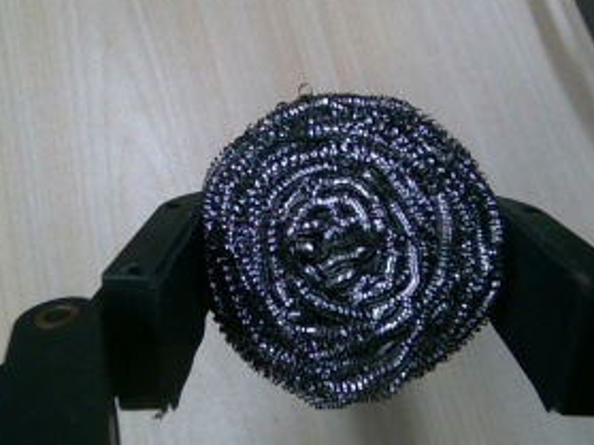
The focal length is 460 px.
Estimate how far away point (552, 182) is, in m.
0.150
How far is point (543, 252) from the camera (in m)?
0.072
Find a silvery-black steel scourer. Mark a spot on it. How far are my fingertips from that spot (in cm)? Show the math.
Where the fingertips would meet: at (336, 216), depth ≈ 11.2 cm
Silvery-black steel scourer: at (354, 231), depth ≈ 7.2 cm
Forward = object depth - fingertip depth = 7.2 - 11.2 = -4.0 cm
Right of the fingertips ≈ 0.0 cm
Down from the fingertips ≈ 0.0 cm
Distance = sqrt(forward^2 + right^2 + down^2) = sqrt((-4.0)^2 + 0.0^2 + 0.0^2) = 4.0 cm
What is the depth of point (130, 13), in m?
0.177
